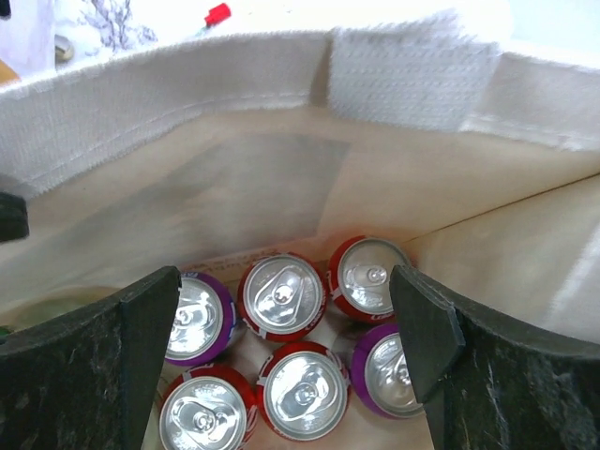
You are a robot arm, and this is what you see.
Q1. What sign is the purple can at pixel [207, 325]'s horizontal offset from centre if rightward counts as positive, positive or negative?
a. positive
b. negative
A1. b

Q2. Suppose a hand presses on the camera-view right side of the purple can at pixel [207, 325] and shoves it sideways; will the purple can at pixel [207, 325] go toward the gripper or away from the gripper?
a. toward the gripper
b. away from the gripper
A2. b

